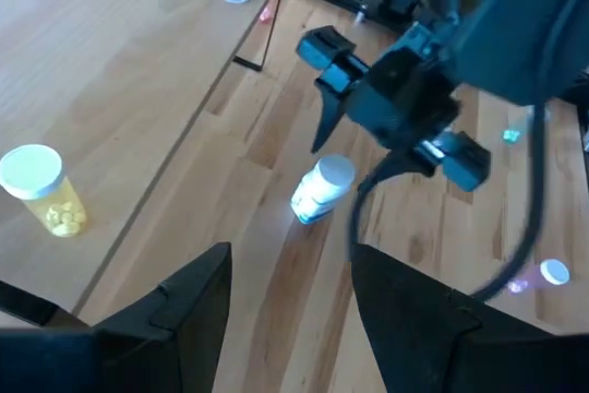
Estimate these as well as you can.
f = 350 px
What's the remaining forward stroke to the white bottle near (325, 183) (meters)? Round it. 0.23 meters
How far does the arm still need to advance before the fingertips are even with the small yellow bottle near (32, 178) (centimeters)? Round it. 5 centimeters
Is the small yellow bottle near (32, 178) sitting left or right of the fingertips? left
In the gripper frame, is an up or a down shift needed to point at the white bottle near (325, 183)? down
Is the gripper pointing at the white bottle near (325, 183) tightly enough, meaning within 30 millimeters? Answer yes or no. no
